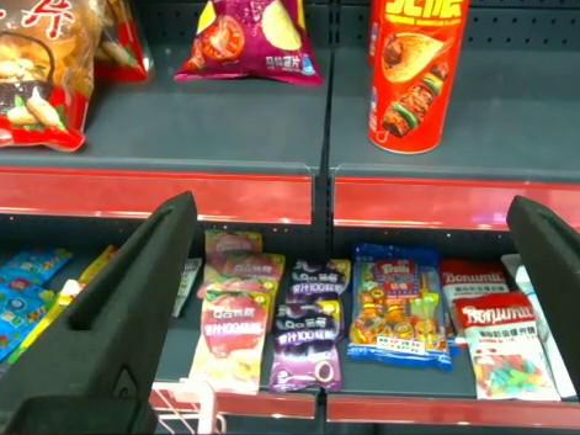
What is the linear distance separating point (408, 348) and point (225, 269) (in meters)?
0.361

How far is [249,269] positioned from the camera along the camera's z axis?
0.762 m

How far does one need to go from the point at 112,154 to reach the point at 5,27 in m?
0.162

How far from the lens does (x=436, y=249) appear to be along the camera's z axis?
0.749 meters

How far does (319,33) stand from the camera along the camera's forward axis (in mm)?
539

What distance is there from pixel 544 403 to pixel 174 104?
0.650 metres

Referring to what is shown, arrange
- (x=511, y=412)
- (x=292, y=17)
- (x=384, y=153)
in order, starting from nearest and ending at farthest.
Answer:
(x=384, y=153) < (x=292, y=17) < (x=511, y=412)

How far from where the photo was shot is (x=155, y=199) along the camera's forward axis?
342 mm

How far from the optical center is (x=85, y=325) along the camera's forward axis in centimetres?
8.3

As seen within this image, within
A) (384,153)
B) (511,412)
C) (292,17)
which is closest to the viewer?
(384,153)

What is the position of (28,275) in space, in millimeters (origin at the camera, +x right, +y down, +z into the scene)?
(-497, 112, 803)

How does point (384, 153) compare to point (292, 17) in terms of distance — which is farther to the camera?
point (292, 17)

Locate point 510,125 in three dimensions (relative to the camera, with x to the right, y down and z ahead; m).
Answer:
(0.207, -0.086, 0.359)

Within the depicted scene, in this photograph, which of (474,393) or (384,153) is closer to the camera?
(384,153)

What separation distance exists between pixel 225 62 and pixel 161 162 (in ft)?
0.569

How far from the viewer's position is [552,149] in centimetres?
32.3

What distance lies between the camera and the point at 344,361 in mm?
620

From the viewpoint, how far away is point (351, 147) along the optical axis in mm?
348

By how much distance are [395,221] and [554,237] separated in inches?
8.65

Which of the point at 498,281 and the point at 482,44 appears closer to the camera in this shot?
the point at 482,44

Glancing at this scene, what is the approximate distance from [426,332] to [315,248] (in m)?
0.266

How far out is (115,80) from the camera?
48.6 centimetres

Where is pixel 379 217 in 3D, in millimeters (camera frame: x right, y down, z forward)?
(73, 1, 318)
